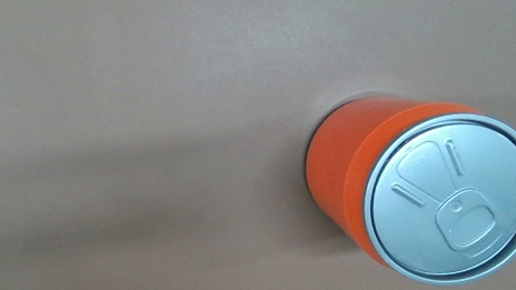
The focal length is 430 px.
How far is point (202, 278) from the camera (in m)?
0.633
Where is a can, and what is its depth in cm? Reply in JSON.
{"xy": [434, 185], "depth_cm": 39.2}
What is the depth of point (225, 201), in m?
0.608
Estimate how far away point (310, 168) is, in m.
0.565
